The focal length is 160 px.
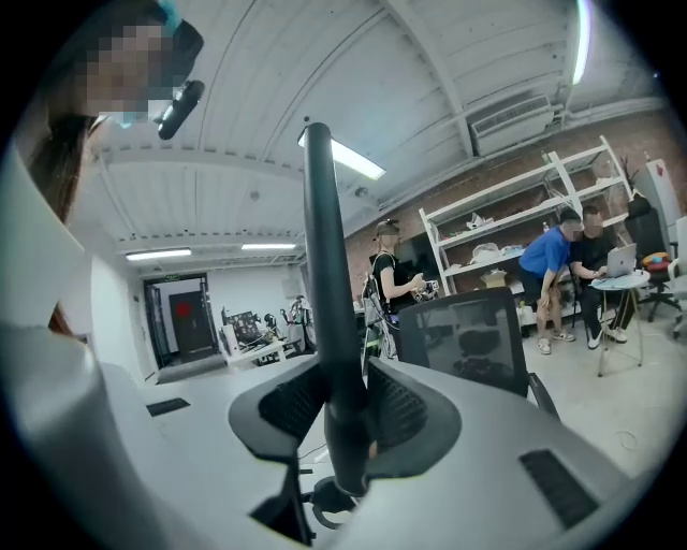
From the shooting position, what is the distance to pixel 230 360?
4.266 feet

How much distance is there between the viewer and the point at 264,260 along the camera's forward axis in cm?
497.5

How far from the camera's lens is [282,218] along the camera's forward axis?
3.239 metres

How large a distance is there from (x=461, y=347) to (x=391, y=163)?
9.406 ft

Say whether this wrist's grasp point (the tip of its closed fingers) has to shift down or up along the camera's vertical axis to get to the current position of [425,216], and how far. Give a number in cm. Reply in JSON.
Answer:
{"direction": "up", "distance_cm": 98.4}

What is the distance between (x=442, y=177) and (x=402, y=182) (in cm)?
81.1

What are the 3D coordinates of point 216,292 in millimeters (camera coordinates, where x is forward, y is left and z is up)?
(4019, 3870, -385)

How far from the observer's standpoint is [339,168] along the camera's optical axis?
224.2 cm

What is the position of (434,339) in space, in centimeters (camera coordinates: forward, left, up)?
(62.0, -36.1, -25.4)

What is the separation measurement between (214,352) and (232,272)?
2.529m

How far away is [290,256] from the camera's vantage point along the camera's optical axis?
549.9cm

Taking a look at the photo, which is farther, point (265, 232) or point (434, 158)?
point (265, 232)

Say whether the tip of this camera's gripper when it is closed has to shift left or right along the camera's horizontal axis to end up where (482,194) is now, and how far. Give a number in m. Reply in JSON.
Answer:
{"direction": "right", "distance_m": 1.769}

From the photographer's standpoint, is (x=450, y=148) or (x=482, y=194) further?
(x=450, y=148)

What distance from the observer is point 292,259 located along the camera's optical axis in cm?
556.5

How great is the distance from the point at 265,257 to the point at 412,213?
4456 mm

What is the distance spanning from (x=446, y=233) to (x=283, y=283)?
5.040m

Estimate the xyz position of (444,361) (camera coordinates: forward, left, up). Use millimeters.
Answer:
(566, -391, -332)

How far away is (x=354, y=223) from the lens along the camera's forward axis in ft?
13.063

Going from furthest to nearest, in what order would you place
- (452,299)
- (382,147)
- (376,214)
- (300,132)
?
(376,214)
(382,147)
(300,132)
(452,299)

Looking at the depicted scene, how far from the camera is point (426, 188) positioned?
2664mm

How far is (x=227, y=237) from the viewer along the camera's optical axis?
3055mm

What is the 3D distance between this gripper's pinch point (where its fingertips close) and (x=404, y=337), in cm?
67.5

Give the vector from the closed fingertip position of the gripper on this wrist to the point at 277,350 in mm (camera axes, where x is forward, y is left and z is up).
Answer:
(1542, 780, -737)

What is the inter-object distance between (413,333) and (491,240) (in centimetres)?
256.9

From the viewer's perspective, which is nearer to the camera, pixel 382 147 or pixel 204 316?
pixel 382 147

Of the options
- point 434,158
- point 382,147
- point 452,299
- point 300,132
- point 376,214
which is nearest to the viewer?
point 452,299
